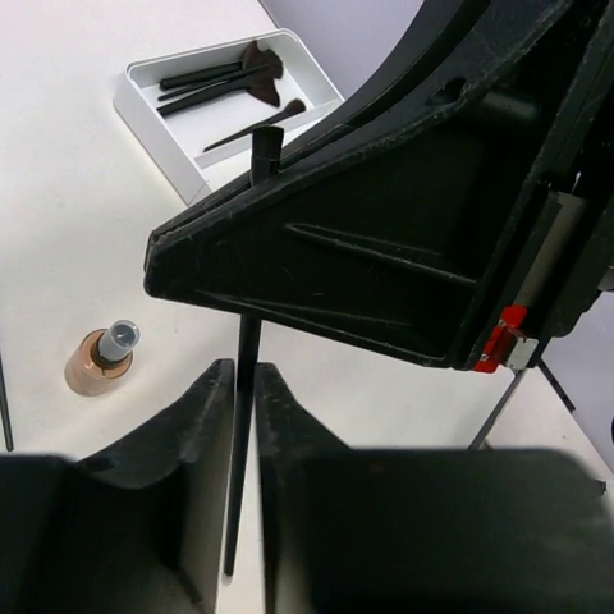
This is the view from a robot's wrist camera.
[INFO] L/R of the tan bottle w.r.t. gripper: Left
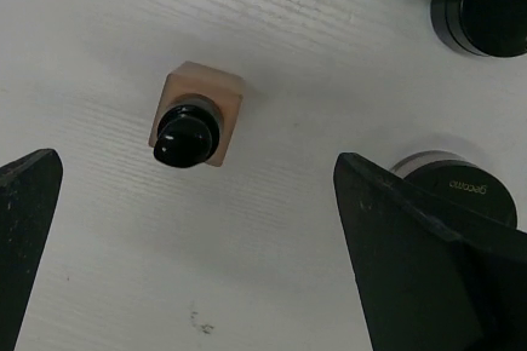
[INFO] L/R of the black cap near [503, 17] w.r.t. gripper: Right
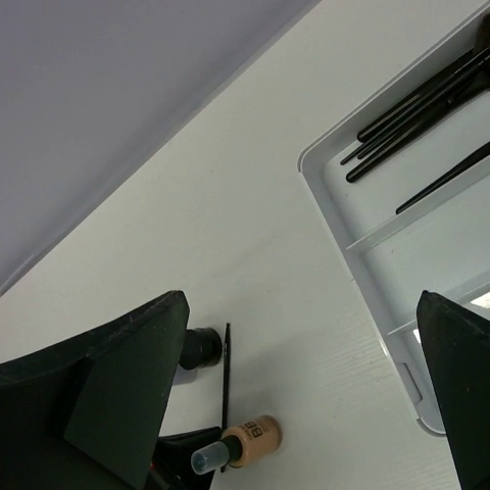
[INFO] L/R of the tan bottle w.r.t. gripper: Left
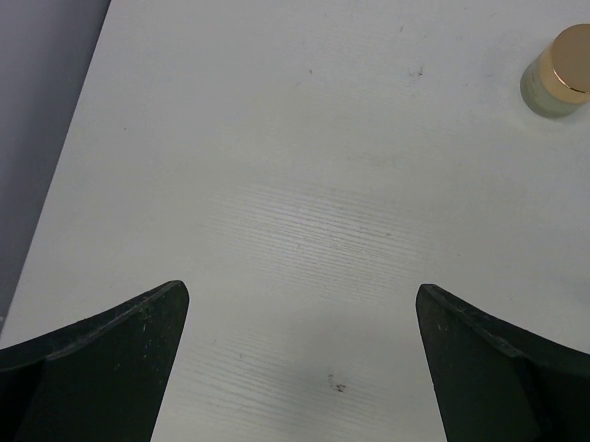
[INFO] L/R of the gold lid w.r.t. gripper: Right
